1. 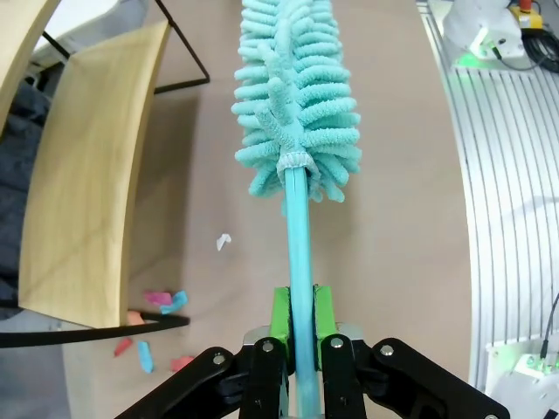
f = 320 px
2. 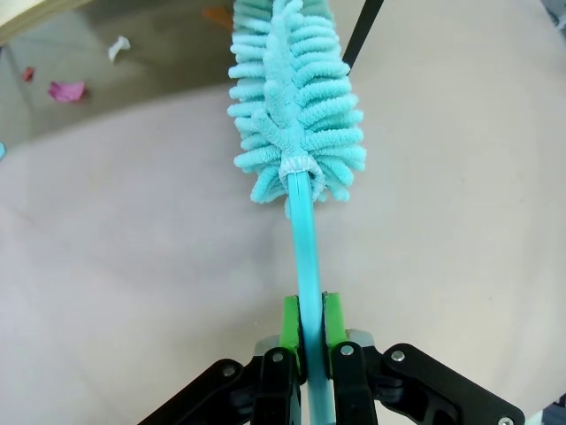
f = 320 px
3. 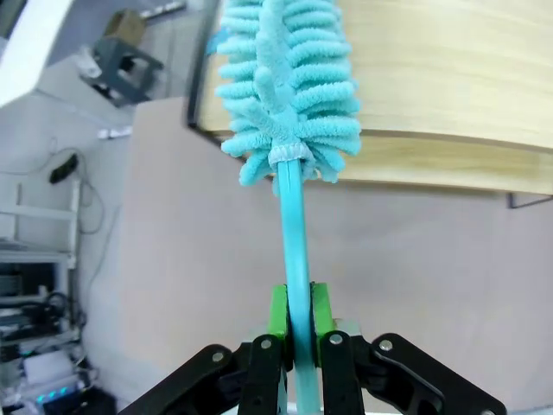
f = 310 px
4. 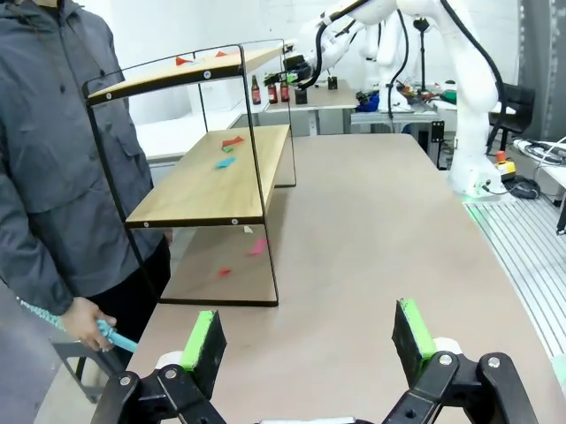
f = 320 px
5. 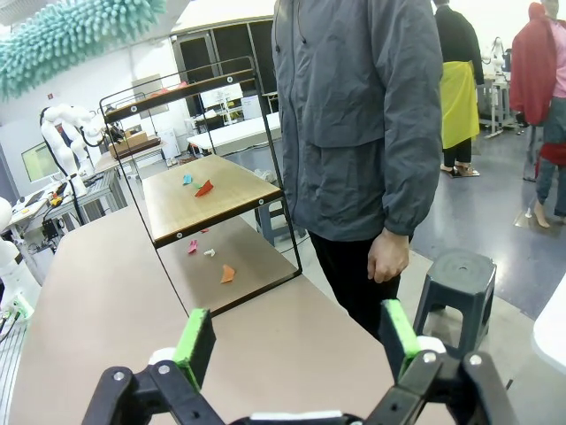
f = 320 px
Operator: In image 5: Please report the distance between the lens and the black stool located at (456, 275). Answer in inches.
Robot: 41.3 in
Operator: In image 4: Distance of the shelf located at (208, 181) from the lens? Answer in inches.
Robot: 19.4 in
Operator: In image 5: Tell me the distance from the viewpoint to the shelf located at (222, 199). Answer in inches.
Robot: 19.5 in
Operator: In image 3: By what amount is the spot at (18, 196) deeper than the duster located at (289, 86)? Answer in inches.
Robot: 76.5 in
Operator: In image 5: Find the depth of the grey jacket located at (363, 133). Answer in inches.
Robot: 21.2 in
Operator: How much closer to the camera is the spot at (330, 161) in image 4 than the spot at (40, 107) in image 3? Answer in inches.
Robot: 46.3 in
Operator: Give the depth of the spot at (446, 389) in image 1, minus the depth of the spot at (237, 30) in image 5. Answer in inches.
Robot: -232.0 in
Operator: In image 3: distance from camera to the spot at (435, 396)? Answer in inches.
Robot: 2.8 in
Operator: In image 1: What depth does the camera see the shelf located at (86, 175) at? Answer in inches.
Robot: 12.8 in
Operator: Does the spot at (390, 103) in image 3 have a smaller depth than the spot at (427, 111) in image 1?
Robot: Yep
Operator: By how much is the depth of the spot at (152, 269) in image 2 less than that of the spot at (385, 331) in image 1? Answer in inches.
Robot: 5.4 in
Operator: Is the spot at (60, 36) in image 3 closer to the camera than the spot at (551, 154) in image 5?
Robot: Nope
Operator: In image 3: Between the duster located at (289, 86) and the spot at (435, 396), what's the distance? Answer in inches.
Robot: 5.1 in
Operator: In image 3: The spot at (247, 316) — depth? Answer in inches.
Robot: 22.0 in
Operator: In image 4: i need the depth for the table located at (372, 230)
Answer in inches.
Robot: 24.3 in
